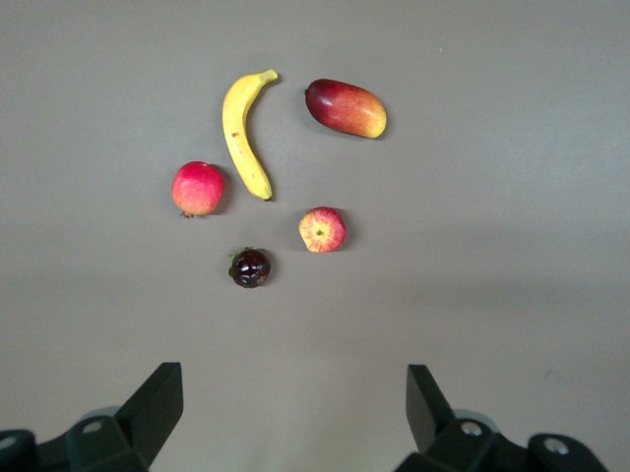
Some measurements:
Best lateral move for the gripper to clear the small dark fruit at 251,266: right.
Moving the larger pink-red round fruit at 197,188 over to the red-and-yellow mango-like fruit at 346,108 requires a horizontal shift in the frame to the right.
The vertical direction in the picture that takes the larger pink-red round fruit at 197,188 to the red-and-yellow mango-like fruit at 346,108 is up.
